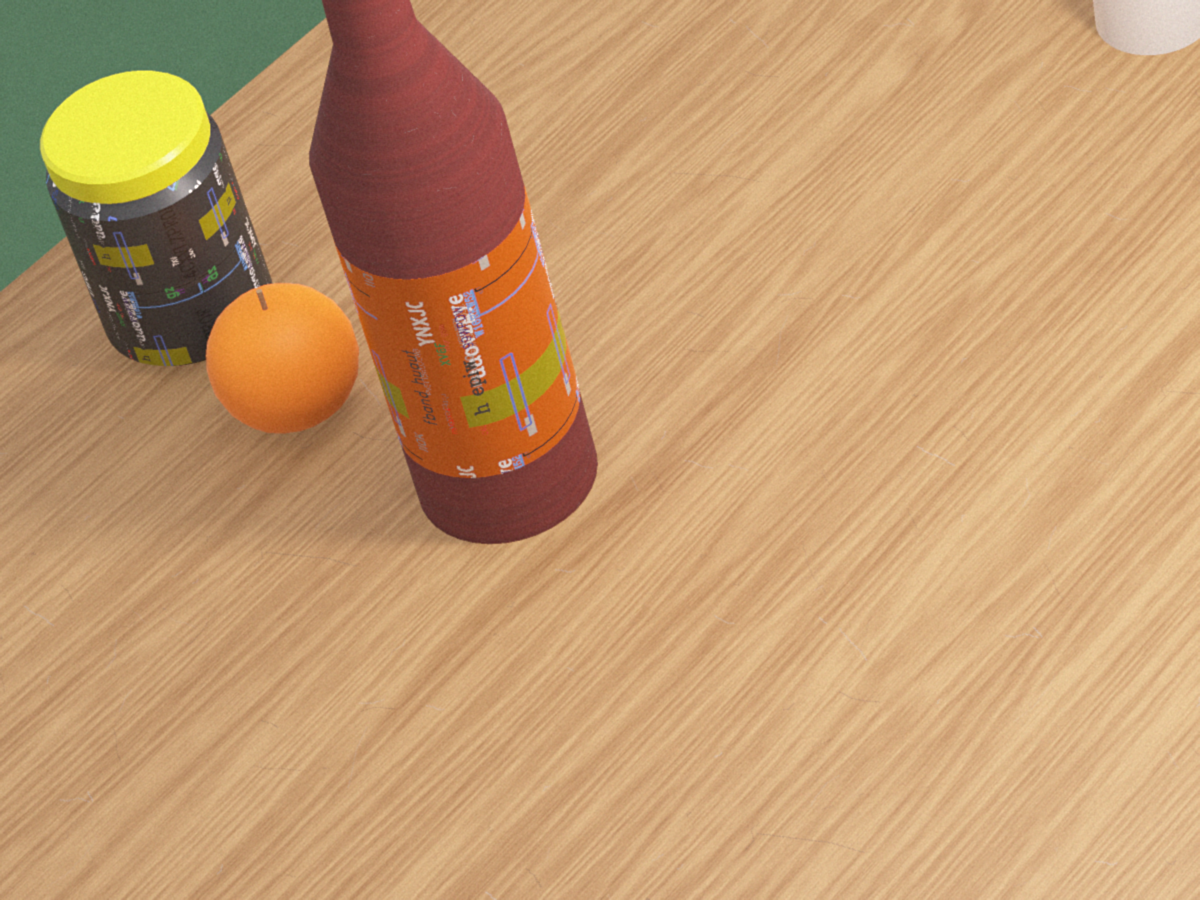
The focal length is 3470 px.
I'd like to know which is nearer the camera: pixel (551, 99) or pixel (349, 272). -> pixel (349, 272)
Estimate depth: the jar at (151, 213). I need it in metres. No need to be exact. Leave out the unit. -> 1.4
Report the point-to-point distance between pixel (209, 232) and pixel (912, 211). I need it in metres. No need to be exact. Leave out the unit. -> 0.3
What's the range from the camera to pixel (890, 551) (metres)? No need to be exact. Leave out the unit. -> 1.4
Estimate the distance between the camera and pixel (226, 193). I need it in metres. No need to be exact. Leave out the unit. -> 1.5
What's the 3D distance the jar at (151, 213) to pixel (531, 425) (metres)? No need to be exact. Leave out the unit. -> 0.2
Compute the norm of the vector from pixel (226, 193) to pixel (551, 99). I need it in metres. No need to be exact. Leave out the unit. -> 0.2
how about pixel (531, 425), is it farther than 2 metres from the camera
(yes/no) -> No.
